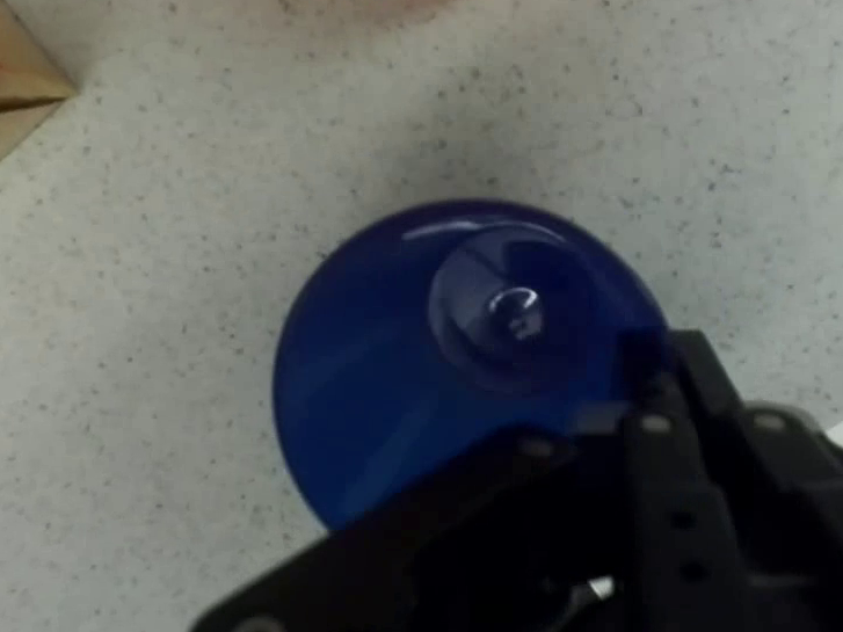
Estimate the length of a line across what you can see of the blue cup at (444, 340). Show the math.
Actual size ≈ 8.0 cm
Opposite edges: (272, 407), (629, 269)
Size in the image = sqrt((629 - 272)^2 + (407 - 269)^2) = 383 px
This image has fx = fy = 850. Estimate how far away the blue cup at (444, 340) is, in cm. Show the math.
Depth = focal length * actual size / size in the image = 850 * 8.0 / 383 = 17.8 cm
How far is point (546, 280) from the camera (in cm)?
17.3
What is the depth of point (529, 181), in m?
0.23
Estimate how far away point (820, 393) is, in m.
0.23
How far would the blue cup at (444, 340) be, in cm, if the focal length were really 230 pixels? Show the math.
Depth = focal length * actual size / size in the image = 230 * 8.0 / 383 = 4.8 cm
